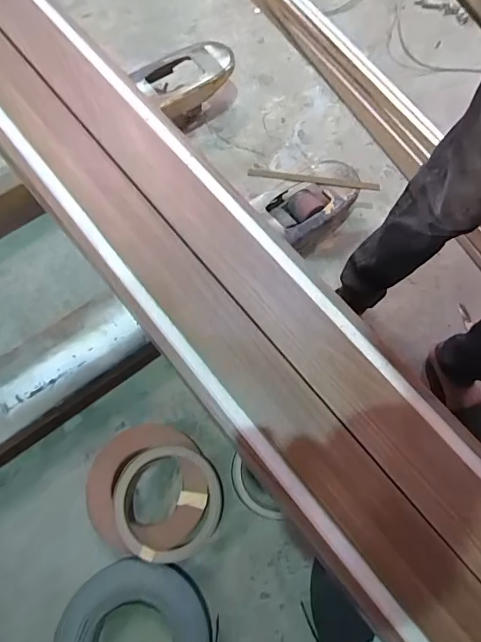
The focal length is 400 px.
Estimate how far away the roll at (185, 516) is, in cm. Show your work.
Opposite edges: (169, 444), (168, 563)
True size ≈ 23.2 cm
Size in the image = sqrt((169 - 168)^2 + (563 - 444)^2) = 119 px
Distance from the camera = focal length * true size / size in the image = 400 * 23.2 / 119 = 78.0 cm
